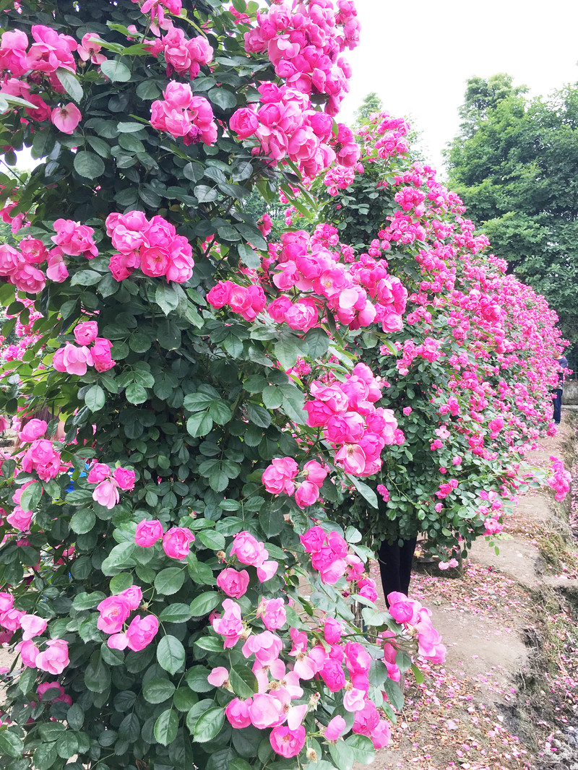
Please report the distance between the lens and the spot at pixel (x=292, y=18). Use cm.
About 103.4 cm from the camera.
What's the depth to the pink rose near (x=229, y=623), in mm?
Its depth is about 890 mm.
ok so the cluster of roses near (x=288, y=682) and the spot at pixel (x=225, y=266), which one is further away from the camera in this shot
The spot at pixel (x=225, y=266) is deeper.
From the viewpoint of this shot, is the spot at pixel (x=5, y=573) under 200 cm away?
yes
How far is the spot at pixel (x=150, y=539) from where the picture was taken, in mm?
Around 926 mm.
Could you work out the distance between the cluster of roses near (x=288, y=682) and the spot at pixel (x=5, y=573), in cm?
~54.7 cm
